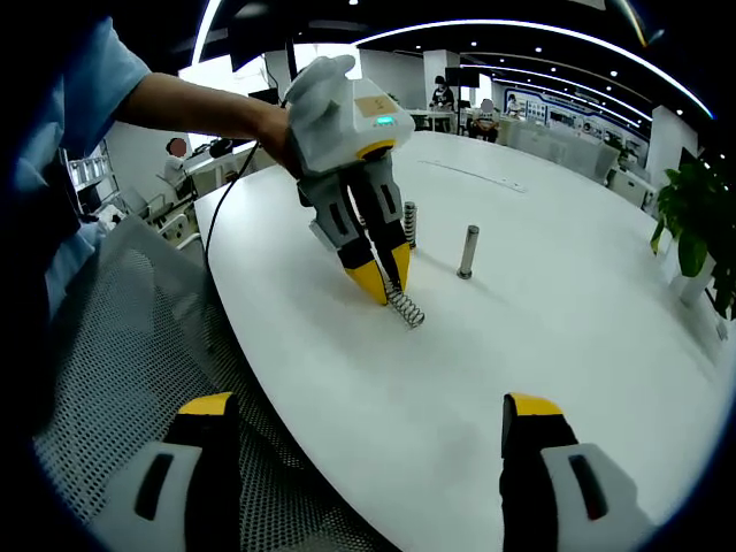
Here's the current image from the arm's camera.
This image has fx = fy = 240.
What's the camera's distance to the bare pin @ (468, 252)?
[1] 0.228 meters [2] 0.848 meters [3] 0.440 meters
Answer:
1
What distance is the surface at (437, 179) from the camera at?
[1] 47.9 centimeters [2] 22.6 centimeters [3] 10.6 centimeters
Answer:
1
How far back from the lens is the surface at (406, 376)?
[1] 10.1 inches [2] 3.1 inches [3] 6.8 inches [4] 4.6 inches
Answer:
3
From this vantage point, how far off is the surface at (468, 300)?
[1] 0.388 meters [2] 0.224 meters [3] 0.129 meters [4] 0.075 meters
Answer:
2
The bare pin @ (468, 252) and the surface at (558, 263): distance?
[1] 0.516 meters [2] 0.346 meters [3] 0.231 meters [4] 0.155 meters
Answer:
4
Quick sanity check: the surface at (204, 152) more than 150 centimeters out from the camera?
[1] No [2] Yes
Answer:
2
